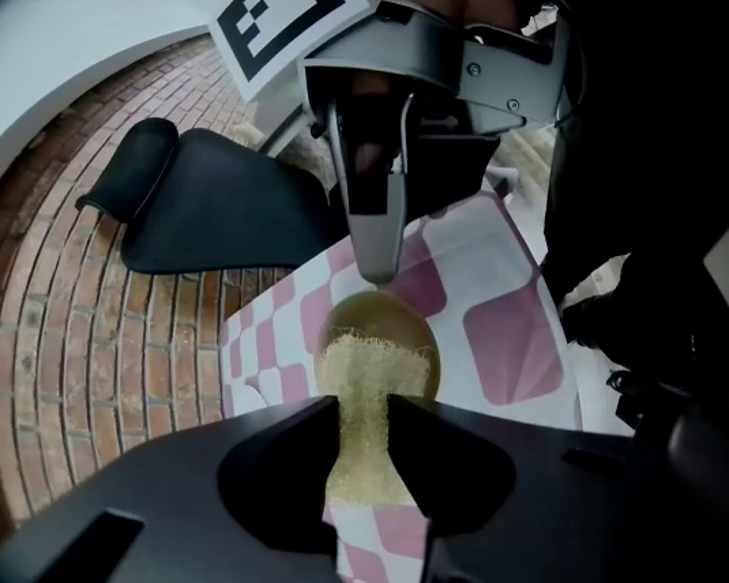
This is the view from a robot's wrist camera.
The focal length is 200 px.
Query: Could you check which is nearer to the camera, point (513, 258) or point (495, 427)? Use a full sentence.
Result: Between point (513, 258) and point (495, 427), the one that comes first in depth is point (495, 427).
Query: What is the direct line distance between point (454, 217) and point (387, 188)? Roughly is fine. Use a full sentence.
Result: Point (454, 217) and point (387, 188) are 14cm apart.
Query: How far is point (424, 312) from where the picture was taken? Roughly is fine. Use a full sentence.
Result: The z-distance from the camera to point (424, 312) is 20cm.
Query: quick check: point (387, 188) or point (454, 217) closer to cam? Use a full sentence.
Result: Point (387, 188) and point (454, 217) differ in depth, and the closer of them is point (387, 188).
Query: Which is the closer of the two, point (521, 397) or point (489, 249)? Use a full sentence.
Result: For point (521, 397) versus point (489, 249), closer to the camera is point (521, 397).
Query: Point (513, 258) from point (495, 427), distance? Roughly is fine. Use a full sentence.
Result: From point (513, 258) to point (495, 427) it is 16cm.
